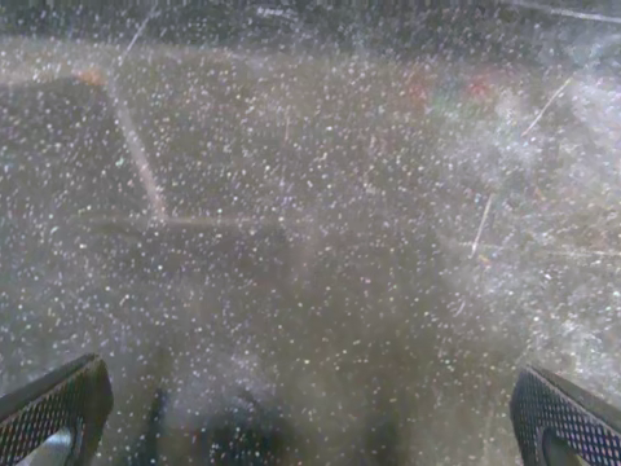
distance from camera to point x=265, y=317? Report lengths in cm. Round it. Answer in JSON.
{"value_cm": 15}

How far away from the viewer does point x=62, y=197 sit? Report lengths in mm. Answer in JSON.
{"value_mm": 159}

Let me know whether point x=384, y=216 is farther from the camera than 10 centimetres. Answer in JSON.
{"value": true}

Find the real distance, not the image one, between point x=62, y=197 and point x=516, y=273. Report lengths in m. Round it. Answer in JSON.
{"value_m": 0.18}

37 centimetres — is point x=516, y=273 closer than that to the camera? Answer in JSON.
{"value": true}

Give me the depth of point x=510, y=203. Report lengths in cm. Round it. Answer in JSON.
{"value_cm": 19}

